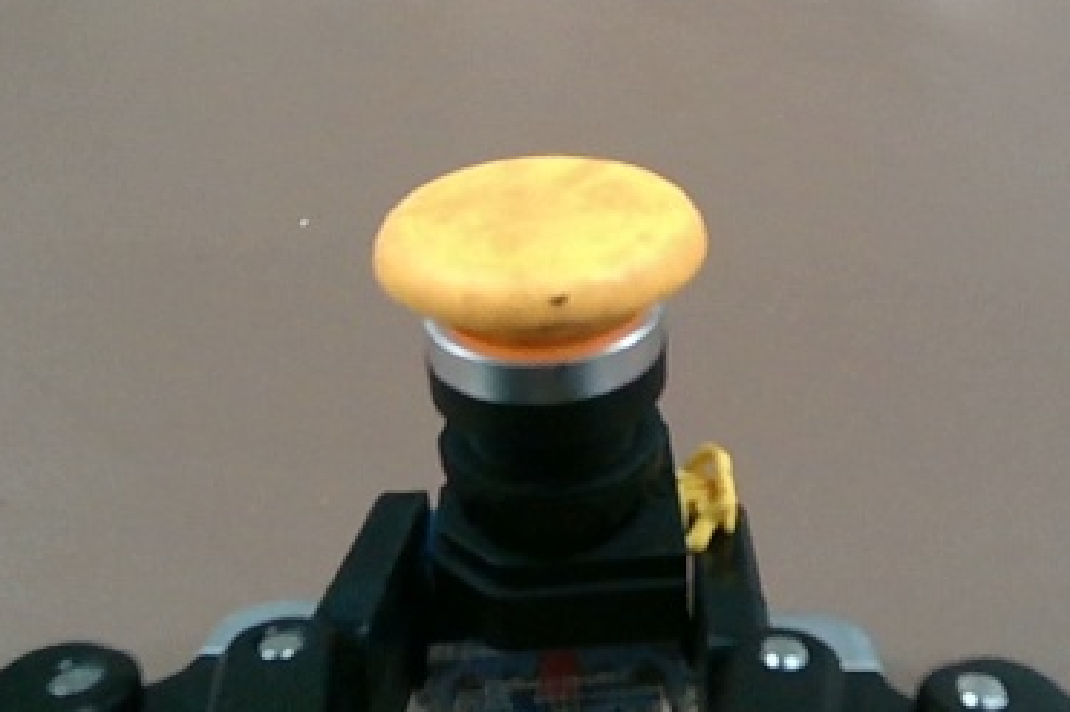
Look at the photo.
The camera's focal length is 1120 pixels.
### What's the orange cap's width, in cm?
Probably around 3.8 centimetres.

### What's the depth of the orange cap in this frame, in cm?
12.6 centimetres.

